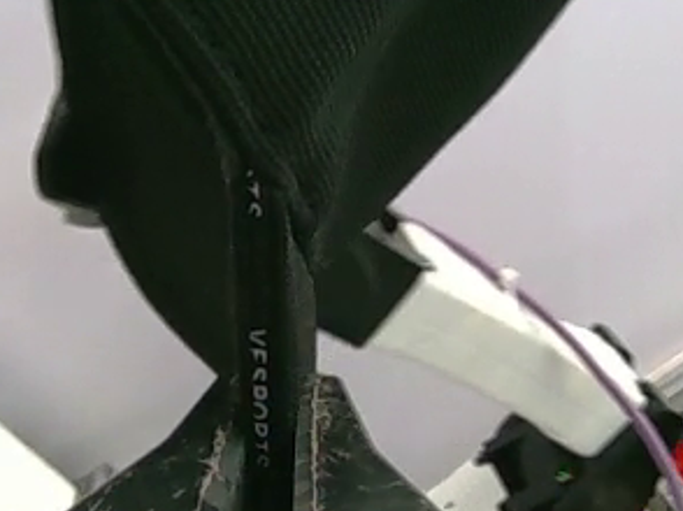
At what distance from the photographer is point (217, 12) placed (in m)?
0.09

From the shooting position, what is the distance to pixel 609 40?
0.78 metres

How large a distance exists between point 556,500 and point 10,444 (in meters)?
0.47

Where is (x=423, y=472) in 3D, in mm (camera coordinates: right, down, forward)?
(83, 220, 920)

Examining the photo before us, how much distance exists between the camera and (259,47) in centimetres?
9.0

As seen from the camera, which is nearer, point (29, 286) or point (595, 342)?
point (595, 342)

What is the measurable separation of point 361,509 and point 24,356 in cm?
78.3

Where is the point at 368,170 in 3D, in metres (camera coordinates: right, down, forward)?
(0.003, -0.011, 0.123)

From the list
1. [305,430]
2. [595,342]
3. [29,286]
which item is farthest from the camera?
[29,286]

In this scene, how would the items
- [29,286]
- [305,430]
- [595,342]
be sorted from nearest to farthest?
[305,430] → [595,342] → [29,286]

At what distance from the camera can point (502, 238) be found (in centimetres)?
83.3

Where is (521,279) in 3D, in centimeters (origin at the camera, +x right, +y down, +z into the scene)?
(16.7, 2.3, 85.3)

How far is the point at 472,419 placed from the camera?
908mm

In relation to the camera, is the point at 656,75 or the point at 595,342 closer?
the point at 595,342

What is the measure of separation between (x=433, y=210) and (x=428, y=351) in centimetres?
34.9

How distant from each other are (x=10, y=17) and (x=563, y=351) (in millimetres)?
492

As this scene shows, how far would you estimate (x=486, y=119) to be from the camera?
2.579 ft

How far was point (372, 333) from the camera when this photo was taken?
0.46 m

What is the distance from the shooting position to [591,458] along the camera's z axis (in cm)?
54.5

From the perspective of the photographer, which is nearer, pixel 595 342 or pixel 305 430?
pixel 305 430

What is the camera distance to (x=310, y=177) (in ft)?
0.34

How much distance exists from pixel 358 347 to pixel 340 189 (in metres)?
0.34

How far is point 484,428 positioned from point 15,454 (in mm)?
448
